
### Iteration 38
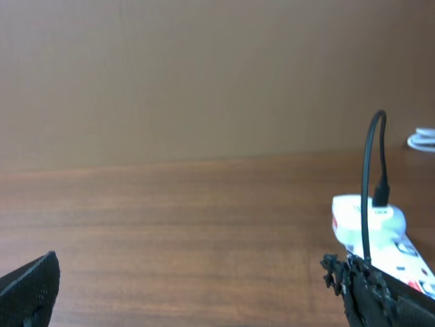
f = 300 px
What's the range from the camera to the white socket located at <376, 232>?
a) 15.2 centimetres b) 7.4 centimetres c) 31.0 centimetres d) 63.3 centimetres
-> c)

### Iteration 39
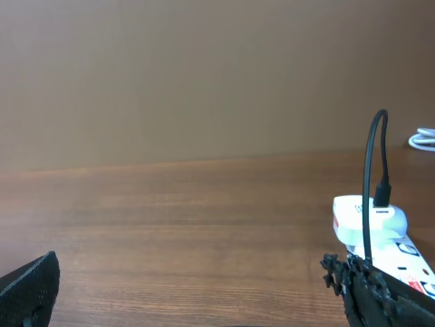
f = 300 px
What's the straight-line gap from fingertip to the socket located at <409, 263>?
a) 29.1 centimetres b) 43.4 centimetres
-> a)

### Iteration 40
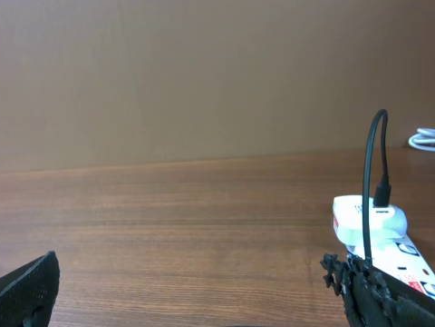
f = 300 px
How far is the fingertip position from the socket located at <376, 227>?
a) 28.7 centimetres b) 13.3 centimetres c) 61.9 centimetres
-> a)

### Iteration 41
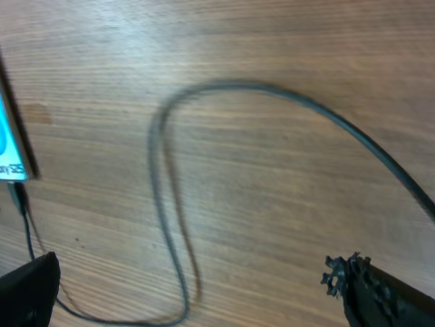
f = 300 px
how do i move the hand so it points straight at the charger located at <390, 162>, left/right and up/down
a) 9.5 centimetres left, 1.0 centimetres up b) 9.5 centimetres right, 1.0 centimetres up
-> b)

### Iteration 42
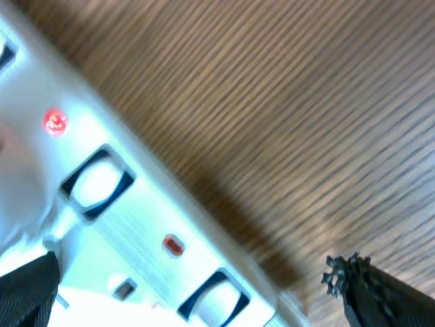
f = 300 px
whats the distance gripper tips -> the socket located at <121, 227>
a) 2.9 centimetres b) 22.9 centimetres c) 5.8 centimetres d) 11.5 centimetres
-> a)
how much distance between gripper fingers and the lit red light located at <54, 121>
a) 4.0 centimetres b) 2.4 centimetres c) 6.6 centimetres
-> c)
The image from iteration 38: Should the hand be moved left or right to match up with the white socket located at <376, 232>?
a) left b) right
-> b)
